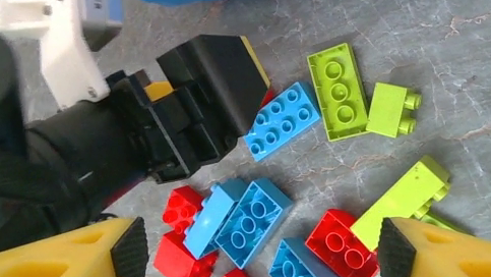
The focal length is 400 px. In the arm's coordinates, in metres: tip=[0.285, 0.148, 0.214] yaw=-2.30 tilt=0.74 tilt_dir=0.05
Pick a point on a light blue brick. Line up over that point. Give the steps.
Light blue brick: at (263, 206)
Where the gripper would land: (424, 150)
Gap right in the picture ≈ -0.112 m
Gap up in the picture ≈ -0.046 m
Picture right, in the arm's axes = (cos(yaw), sin(yaw)) = (cos(-2.30), sin(-2.30)) = (-0.666, -0.746)
Picture up, in the arm's axes = (-sin(yaw), cos(yaw)) = (0.746, -0.666)
Move = gap right · picture right + gap up · picture up = -0.112 · (-0.666, -0.746) + (-0.046) · (0.746, -0.666) = (0.040, 0.114) m
Goal = tip + move = (0.285, 0.148) + (0.040, 0.114) = (0.325, 0.262) m
Length of the move = √(0.040² + 0.114²) = 0.121 m
Already lined up (within 0.02 m)? 0.121 ≥ 0.02, so no
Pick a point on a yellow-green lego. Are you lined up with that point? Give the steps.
Yellow-green lego: at (333, 70)
Where the gripper would land: (424, 150)
Gap right in the picture ≈ -0.059 m
Gap up in the picture ≈ 0.055 m
Picture right, in the arm's axes = (cos(yaw), sin(yaw)) = (cos(-2.30), sin(-2.30)) = (-0.666, -0.746)
Picture up, in the arm's axes = (-sin(yaw), cos(yaw)) = (0.746, -0.666)
Move = gap right · picture right + gap up · picture up = -0.059 · (-0.666, -0.746) + 0.055 · (0.746, -0.666) = (0.080, 0.007) m
Goal = tip + move = (0.285, 0.148) + (0.080, 0.007) = (0.365, 0.155) m
Length of the move = √(0.080² + 0.007²) = 0.080 m
Lined up (within 0.02 m)? 0.080 ≥ 0.02, so no
